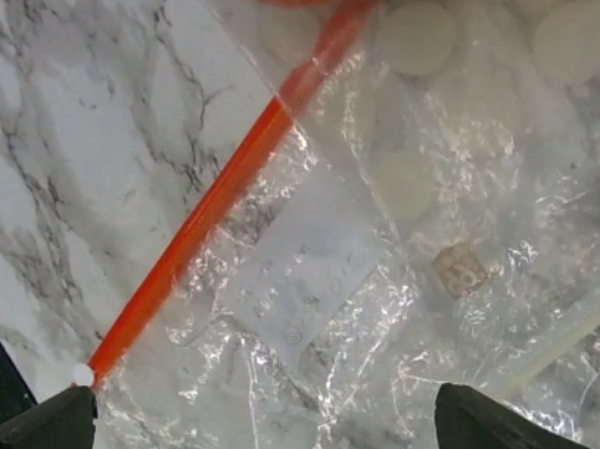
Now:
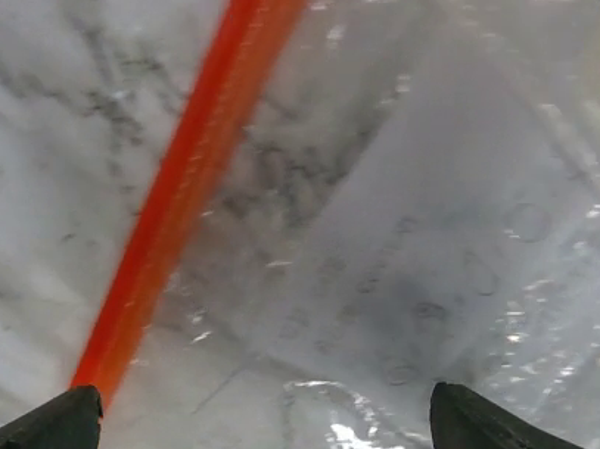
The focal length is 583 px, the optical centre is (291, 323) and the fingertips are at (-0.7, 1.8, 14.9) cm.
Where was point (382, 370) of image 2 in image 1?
[285, 333]
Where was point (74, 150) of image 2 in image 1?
[170, 188]
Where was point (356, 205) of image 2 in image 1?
[282, 236]
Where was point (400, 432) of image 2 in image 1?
[289, 378]
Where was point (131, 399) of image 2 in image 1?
[154, 331]
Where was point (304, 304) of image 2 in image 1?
[251, 286]
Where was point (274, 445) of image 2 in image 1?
[222, 377]
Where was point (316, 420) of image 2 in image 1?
[247, 363]
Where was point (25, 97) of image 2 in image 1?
[157, 161]
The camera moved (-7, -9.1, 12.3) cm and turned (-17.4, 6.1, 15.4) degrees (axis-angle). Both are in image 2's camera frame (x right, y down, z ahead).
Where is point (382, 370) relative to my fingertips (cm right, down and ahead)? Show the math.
In image 1: (285, 333)
Lens distortion: small
Corrected for the turn = (285, 333) rotated by (17.4, -6.1, -15.4) degrees = (200, 163)
Disparity in y = 163 - 370 = -207 px
Pixels from centre = 163 - 323 = -160 px
Depth = (focal length * move down - pixels from centre * move ahead) / disparity = (583 * (-9.1) - (-160) * 12.3) / (-207) = (-5305.3 - (-1968)) / (-207) = -3337.3 / (-207) = 16.1 cm
Right of the camera = (x - centre x) * depth / focal length = (382 - 291) * 16.1 / 583 = 2.5 cm
Down from the camera = (y - centre y) * depth / focal length = (370 - 323) * 16.1 / 583 = 1.3 cm
Offset = (right, down, depth) - fingertips = (2.5, 1.3, 16.1) - (-0.7, 1.8, 14.9) = (3.2, -0.5, 1.2) cm
Is that point where the fingertips would close? maybe
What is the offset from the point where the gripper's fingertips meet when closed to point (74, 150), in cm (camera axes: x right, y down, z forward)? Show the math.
In image 1: (170, 188)
Lens distortion: small
Corrected for the turn = (170, 188) rotated by (17.4, -6.1, -15.4) degrees = (22, 29)
Disparity in y = 29 - 150 = -121 px
Pixels from centre = 29 - 323 = -294 px
Depth = (focal length * move down - pixels from centre * move ahead) / disparity = (583 * (-9.1) - (-294) * 12.3) / (-121) = (-5305.3 - (-3616.2)) / (-121) = -1689.1 / (-121) = 14.0 cm
Right of the camera = (x - centre x) * depth / focal length = (74 - 291) * 14.0 / 583 = -5.2 cm
Down from the camera = (y - centre y) * depth / focal length = (150 - 323) * 14.0 / 583 = -4.2 cm
Offset = (right, down, depth) - fingertips = (-5.2, -4.2, 14.0) - (-0.7, 1.8, 14.9) = (-4.5, -6.0, -0.9) cm
Is that point where the fingertips would close? no
